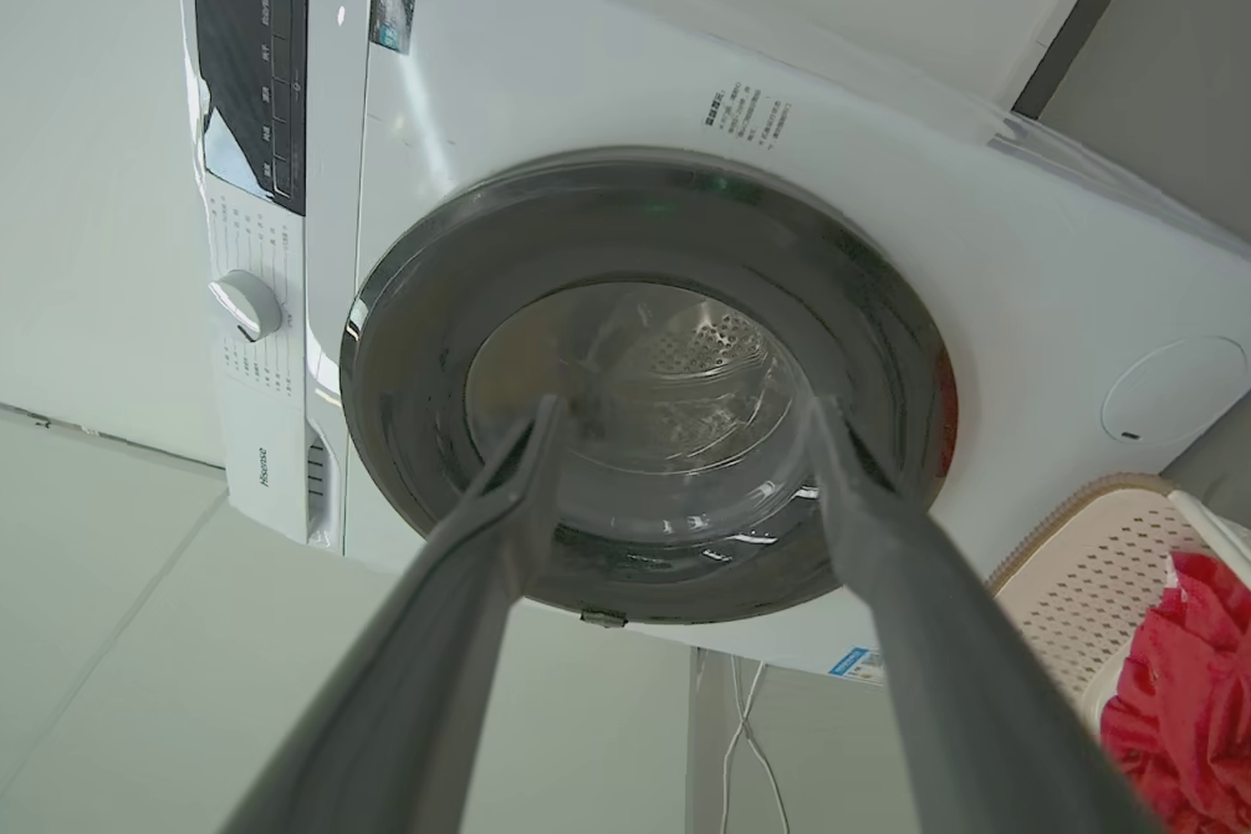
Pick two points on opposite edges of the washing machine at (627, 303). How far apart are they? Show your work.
Actual size ≈ 80.8 cm
Endpoints: (204, 198), (1189, 443)
Apparent size = √((1189 - 204)² + (443 - 198)²) = 1015 px
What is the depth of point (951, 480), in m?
0.551
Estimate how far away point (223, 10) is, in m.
0.360
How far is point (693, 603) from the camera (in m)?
0.634
